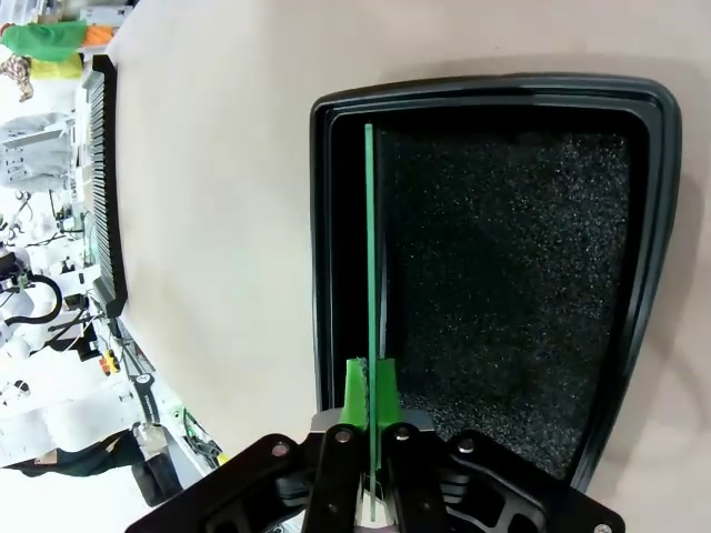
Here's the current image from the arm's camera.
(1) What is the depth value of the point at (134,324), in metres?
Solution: I'd estimate 0.687 metres.
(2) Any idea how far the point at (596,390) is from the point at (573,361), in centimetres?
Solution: Approximately 1.3 centimetres.
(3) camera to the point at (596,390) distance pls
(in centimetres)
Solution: About 11.4 centimetres from the camera.
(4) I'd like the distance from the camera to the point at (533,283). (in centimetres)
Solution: The point at (533,283) sits about 12.7 centimetres away.
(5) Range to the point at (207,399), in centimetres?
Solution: 44.0 centimetres.
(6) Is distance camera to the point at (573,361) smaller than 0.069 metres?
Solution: No
